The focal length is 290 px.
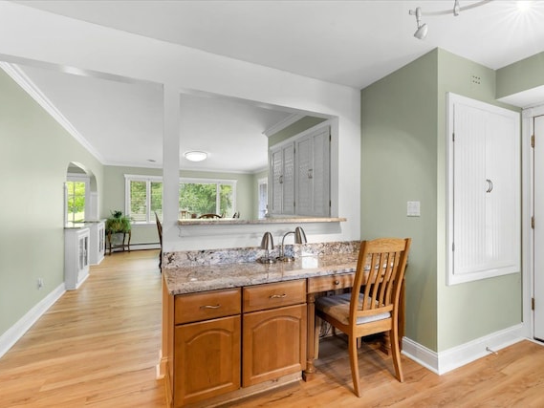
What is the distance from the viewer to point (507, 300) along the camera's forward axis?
2.51 metres

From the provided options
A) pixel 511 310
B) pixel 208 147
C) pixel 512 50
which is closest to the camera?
pixel 512 50

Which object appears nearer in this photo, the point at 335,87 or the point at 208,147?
the point at 335,87

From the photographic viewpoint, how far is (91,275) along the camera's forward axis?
524cm

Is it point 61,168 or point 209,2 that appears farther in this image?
point 61,168

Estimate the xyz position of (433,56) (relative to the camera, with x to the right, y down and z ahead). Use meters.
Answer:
(1.24, -1.13, 2.16)

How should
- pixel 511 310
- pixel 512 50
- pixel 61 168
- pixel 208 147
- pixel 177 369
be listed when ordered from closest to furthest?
pixel 177 369, pixel 512 50, pixel 511 310, pixel 61 168, pixel 208 147

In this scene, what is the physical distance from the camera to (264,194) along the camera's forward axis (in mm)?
8642

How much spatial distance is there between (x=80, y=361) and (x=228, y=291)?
162 cm

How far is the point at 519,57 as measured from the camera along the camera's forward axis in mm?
2231

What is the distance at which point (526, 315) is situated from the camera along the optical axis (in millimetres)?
2593

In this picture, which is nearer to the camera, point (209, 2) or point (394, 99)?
point (209, 2)

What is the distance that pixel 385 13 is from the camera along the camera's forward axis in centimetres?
179

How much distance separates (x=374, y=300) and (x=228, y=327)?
98 cm

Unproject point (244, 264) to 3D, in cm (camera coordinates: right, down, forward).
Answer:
(-22, 48, 230)

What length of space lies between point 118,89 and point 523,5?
136 inches

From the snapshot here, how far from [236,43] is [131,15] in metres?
0.70

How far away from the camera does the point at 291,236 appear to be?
2620 mm

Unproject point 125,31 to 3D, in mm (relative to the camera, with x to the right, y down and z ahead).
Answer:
(-1014, -1205, 2054)

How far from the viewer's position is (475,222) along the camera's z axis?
2.29 meters

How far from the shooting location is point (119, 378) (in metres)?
2.15

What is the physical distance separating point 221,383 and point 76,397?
102 centimetres

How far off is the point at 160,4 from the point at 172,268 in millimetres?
1725
